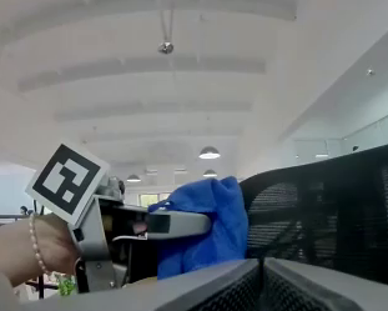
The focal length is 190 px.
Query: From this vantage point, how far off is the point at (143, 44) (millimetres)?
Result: It's 3125 millimetres away.
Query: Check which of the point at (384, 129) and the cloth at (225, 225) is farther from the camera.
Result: The point at (384, 129).
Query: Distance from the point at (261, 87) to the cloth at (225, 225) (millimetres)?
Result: The distance is about 4261 millimetres.
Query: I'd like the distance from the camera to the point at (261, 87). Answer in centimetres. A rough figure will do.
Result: Estimated at 391 centimetres.
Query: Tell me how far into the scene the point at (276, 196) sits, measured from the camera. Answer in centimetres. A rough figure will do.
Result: Looks like 23 centimetres.
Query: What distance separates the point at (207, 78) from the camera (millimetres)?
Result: Depth: 3842 millimetres.
